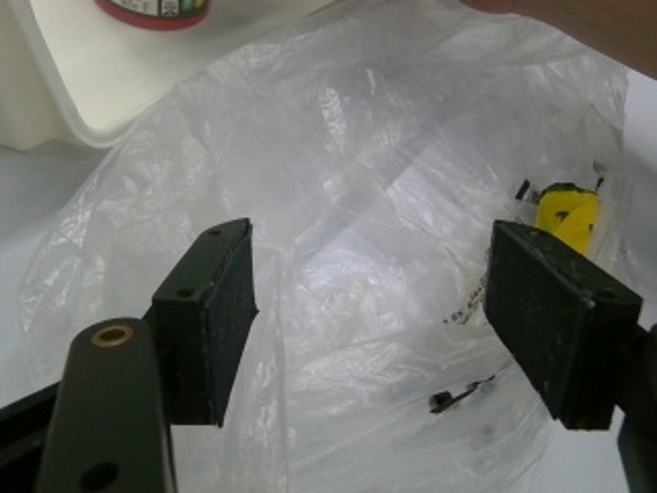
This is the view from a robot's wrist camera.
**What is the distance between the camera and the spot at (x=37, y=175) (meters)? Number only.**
0.182

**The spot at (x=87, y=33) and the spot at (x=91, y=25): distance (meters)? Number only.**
0.007

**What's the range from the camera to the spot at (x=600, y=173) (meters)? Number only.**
0.306

